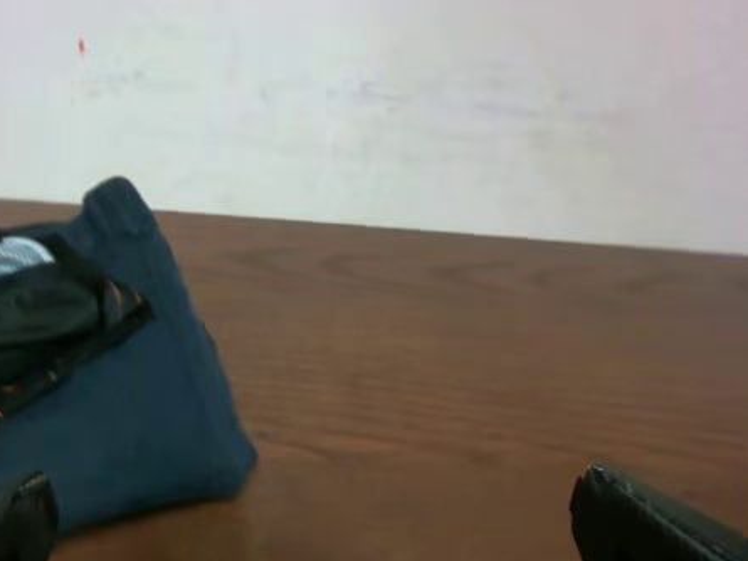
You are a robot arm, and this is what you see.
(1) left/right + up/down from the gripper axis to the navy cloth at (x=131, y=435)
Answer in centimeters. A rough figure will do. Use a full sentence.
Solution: To line the gripper up with the navy cloth at (x=131, y=435) in its own frame, it should move 9 cm left and 9 cm down.
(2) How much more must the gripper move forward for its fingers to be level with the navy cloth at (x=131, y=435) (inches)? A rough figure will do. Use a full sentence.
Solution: The gripper's remaining advance to be level with the navy cloth at (x=131, y=435) is 5 in.
